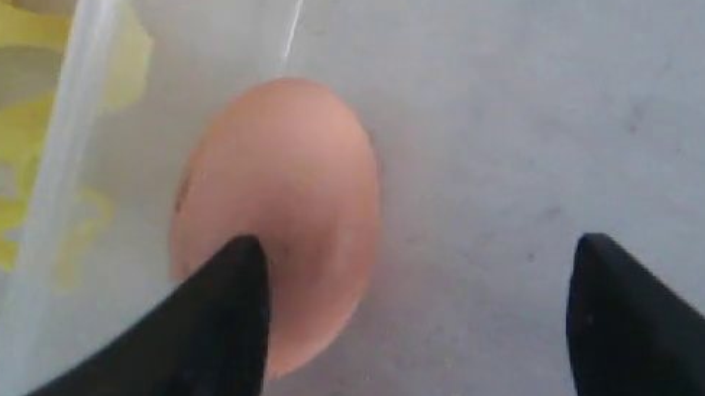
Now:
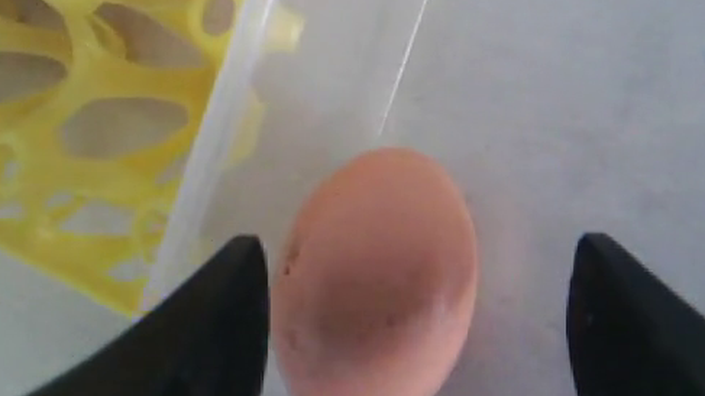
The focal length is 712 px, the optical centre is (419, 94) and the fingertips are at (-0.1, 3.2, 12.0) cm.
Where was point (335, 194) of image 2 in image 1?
[227, 128]
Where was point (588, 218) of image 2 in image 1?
[493, 147]
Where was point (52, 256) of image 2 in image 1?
out of view
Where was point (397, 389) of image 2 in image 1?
[302, 325]
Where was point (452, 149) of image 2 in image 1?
[354, 82]
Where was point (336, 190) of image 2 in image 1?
[228, 124]
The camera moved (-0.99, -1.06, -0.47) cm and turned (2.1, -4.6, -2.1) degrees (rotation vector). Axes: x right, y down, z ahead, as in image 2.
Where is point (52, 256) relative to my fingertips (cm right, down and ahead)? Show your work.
Match in image 1: out of view, so can't triangulate
Depth ~ 16.3 cm
Right of the camera = (x - centre x) * depth / focal length = (52 - 419) * 16.3 / 712 = -8.4 cm
Down from the camera = (y - centre y) * depth / focal length = (256 - 94) * 16.3 / 712 = 3.7 cm
Offset = (right, down, depth) - fingertips = (-8.4, 3.7, 16.3) - (-0.1, 3.2, 12.0) = (-8.3, 0.5, 4.3) cm
Between the fingers? no
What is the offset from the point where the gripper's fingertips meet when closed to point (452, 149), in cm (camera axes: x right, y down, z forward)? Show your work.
Match in image 1: (354, 82)
Lens distortion: small
With the camera's turn undone = (354, 82) rotated by (-2.1, 4.6, 2.1) degrees = (411, 107)
Shift in y = 107 - 149 = -42 px
Pixels from centre = 107 - 94 = 13 px
Depth = (focal length * move down - pixels from centre * move ahead) / shift = (712 * (-1.06) - 13 * (-0.47)) / (-42) = (-754.72 - (-6.11)) / (-42) = -748.61 / (-42) = 17.8 cm
Right of the camera = (x - centre x) * depth / focal length = (452 - 419) * 17.8 / 712 = 0.8 cm
Down from the camera = (y - centre y) * depth / focal length = (149 - 94) * 17.8 / 712 = 1.4 cm
Offset = (right, down, depth) - fingertips = (0.8, 1.4, 17.8) - (-0.1, 3.2, 12.0) = (0.9, -1.8, 5.8) cm
Between the fingers? no
